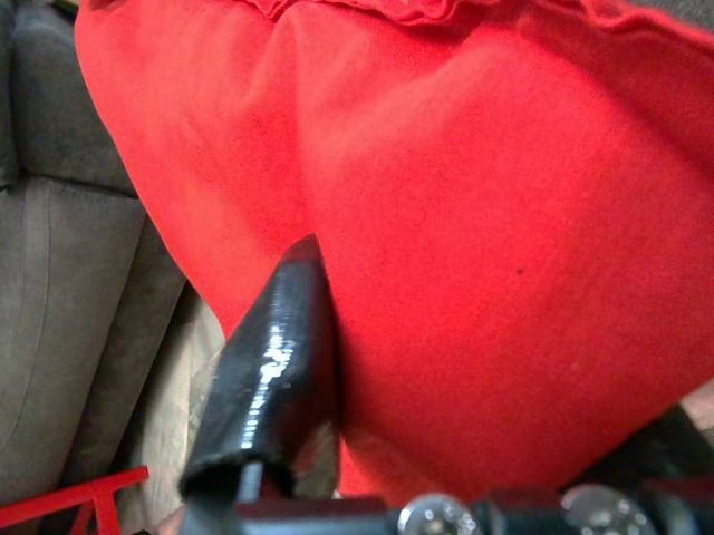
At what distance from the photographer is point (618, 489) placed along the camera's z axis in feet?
0.22

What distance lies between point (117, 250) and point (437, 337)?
93.7 centimetres

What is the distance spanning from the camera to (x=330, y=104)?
8.7 cm

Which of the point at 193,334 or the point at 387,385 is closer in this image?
the point at 387,385

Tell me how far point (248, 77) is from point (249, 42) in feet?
0.04

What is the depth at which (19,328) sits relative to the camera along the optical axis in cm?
83.5

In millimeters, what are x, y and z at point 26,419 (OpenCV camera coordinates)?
(-665, 322, 926)

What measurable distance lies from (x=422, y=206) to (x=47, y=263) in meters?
0.93

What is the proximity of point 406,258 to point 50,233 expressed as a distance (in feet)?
2.99

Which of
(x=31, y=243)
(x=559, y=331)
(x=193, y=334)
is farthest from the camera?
(x=193, y=334)

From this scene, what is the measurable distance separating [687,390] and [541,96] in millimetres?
47

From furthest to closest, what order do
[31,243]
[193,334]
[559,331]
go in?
[193,334], [31,243], [559,331]

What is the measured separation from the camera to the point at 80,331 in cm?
89.8

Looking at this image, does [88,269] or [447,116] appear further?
[88,269]

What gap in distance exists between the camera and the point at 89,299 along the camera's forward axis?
0.88 m

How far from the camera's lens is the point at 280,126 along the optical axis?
0.339 feet

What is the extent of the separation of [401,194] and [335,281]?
1.6 centimetres

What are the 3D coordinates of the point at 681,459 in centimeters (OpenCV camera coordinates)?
(5.0, 3.0, 6.9)

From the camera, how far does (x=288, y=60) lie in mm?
102

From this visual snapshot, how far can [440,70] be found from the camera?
7.2 centimetres

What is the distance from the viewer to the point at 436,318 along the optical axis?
0.199 feet

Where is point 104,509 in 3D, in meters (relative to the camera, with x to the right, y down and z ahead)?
(-0.624, 0.624, 1.140)
